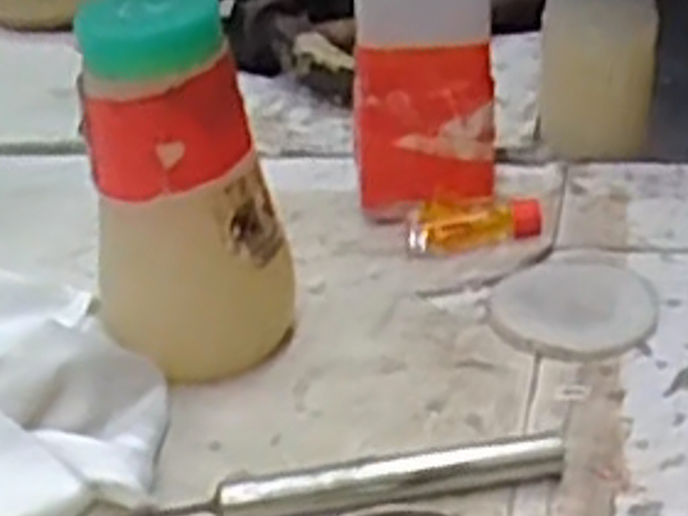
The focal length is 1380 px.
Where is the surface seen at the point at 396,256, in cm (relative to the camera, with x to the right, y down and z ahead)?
(2.0, -0.1, 52.8)

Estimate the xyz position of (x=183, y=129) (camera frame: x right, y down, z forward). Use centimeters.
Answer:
(-4.9, -3.9, 42.1)

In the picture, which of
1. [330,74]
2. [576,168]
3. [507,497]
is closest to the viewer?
[507,497]

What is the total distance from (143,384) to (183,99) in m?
0.095

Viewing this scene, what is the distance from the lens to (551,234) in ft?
1.722

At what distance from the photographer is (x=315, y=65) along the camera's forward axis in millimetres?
650

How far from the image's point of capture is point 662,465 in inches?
16.16

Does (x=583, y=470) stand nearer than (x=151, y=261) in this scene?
Yes

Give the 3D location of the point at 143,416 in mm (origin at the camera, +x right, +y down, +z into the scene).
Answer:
(-62, 49, 435)

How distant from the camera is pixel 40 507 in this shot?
1.317ft

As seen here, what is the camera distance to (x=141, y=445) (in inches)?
16.38

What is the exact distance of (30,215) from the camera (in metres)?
0.567

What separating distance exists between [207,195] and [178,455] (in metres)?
0.082

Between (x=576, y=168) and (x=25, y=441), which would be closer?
(x=25, y=441)

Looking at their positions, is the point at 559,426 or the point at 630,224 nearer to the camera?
the point at 559,426

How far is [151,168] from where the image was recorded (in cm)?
42.7

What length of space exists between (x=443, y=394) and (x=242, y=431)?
0.216 feet

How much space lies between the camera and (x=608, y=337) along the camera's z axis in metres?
0.468

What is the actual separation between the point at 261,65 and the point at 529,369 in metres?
0.282

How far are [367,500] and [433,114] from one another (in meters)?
0.179

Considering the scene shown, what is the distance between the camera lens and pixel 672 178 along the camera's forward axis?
0.565m

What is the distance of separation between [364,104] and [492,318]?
101mm

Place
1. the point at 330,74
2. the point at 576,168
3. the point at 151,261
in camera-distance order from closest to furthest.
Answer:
the point at 151,261
the point at 576,168
the point at 330,74
